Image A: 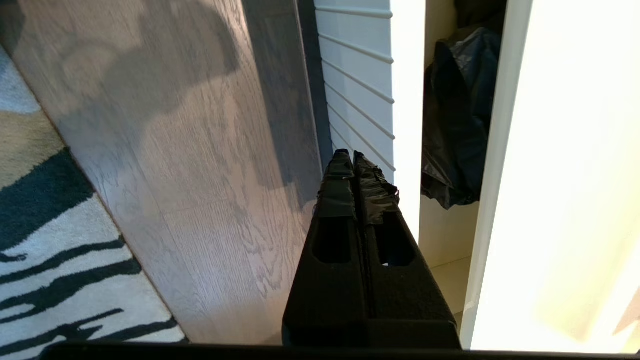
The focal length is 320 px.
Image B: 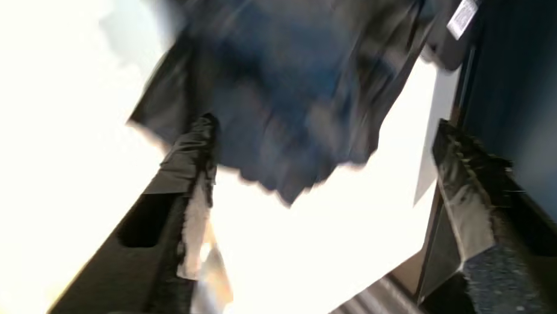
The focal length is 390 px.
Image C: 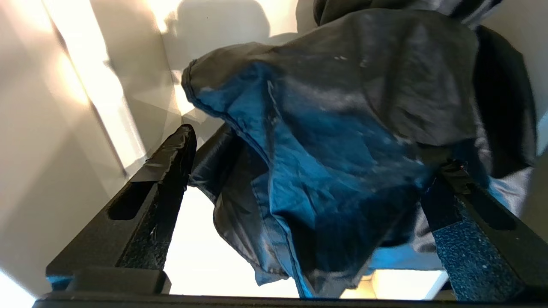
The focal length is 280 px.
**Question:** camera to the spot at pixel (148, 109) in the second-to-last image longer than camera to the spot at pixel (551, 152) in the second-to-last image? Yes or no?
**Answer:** No

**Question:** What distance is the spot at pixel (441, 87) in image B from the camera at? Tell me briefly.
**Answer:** Roughly 39 centimetres from the viewpoint.

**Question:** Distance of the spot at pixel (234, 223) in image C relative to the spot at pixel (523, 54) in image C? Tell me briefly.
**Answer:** Estimated: 14 centimetres.

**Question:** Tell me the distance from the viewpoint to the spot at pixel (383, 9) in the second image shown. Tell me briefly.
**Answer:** Estimated at 20 centimetres.

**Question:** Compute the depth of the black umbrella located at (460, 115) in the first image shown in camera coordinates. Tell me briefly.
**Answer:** 25 centimetres or so.

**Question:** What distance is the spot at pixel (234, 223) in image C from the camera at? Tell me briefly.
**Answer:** Roughly 11 centimetres from the viewpoint.

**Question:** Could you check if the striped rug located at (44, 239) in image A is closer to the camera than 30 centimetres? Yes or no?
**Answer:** No

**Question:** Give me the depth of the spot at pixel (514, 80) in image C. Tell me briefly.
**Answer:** 11 centimetres from the camera.

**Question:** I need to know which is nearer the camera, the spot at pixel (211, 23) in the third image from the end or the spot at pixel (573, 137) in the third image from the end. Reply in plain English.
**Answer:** Should be the spot at pixel (573, 137) in the third image from the end.

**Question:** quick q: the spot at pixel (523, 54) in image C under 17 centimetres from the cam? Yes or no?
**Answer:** Yes

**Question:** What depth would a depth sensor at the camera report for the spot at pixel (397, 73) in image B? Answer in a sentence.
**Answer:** It's about 23 centimetres away.

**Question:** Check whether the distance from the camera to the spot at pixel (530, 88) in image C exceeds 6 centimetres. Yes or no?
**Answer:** Yes

